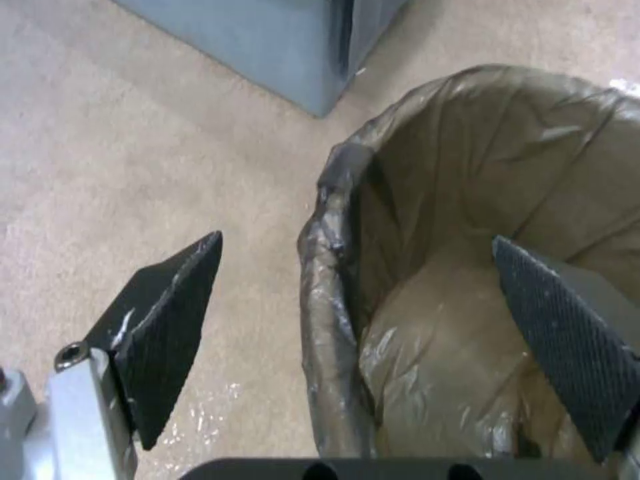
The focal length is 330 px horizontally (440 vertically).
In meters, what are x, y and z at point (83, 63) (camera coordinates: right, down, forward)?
(-0.418, -0.240, 0.575)

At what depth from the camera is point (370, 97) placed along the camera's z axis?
0.553 meters

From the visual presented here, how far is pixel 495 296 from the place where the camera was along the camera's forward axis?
1.049 ft

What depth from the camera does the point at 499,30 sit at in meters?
0.627

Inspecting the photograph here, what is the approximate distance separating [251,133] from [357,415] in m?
0.450

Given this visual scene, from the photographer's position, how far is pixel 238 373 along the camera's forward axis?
36.5cm

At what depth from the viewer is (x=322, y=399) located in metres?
0.128

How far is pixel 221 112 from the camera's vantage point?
0.534 metres

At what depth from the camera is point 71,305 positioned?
397 millimetres

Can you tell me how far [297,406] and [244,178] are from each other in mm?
257

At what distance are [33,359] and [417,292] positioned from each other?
432 millimetres

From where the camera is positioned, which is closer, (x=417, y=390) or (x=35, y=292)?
(x=417, y=390)

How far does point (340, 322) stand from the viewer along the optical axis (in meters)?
0.140

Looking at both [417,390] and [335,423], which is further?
[417,390]

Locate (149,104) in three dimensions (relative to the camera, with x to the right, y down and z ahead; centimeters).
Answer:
(-28.1, -17.4, 53.9)

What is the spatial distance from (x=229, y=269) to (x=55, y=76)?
437 mm

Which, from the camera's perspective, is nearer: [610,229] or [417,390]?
[610,229]

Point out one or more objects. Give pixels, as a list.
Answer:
- trash can [467, 166]
